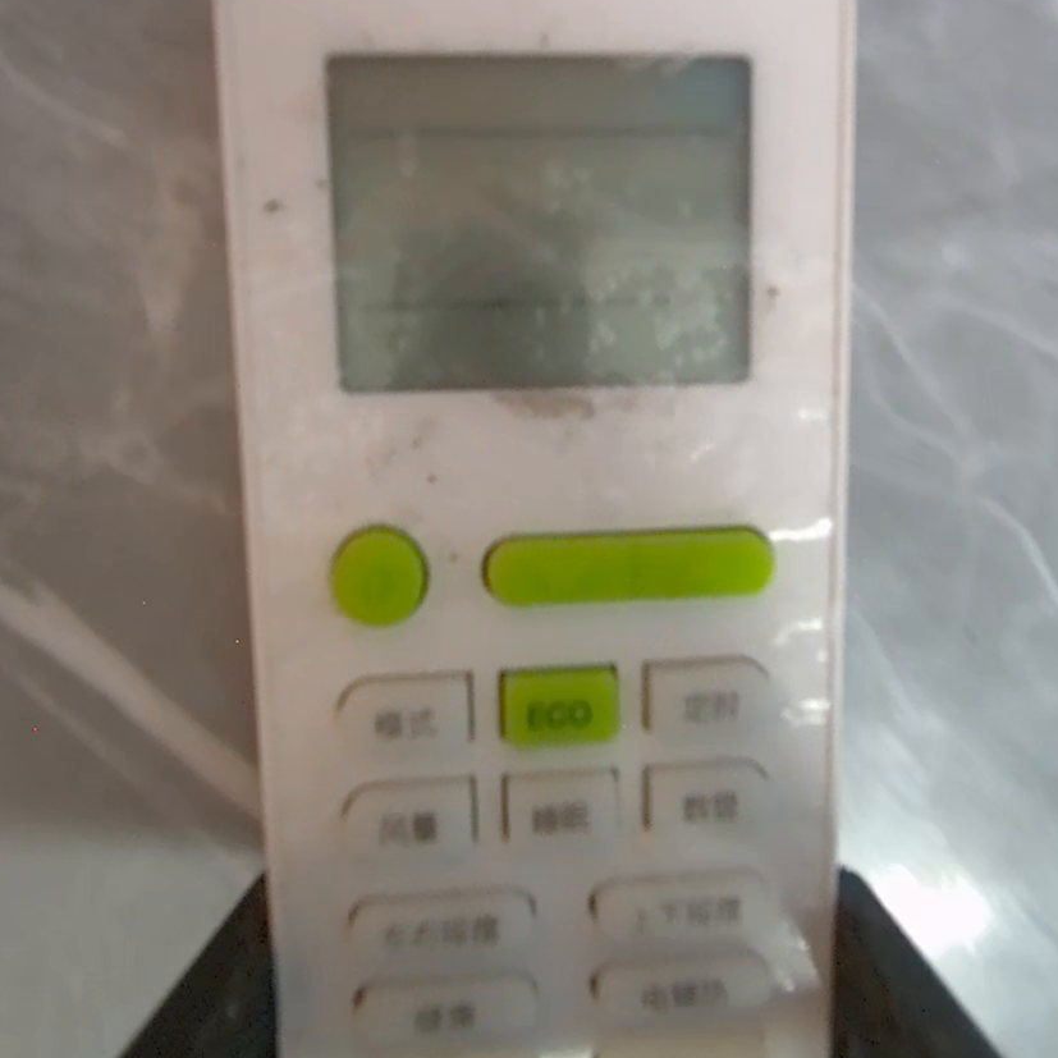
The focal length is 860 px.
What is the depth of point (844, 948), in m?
0.083
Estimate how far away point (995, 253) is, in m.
0.100
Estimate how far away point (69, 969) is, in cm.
10.4
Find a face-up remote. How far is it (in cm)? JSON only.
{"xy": [535, 210], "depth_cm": 7.5}
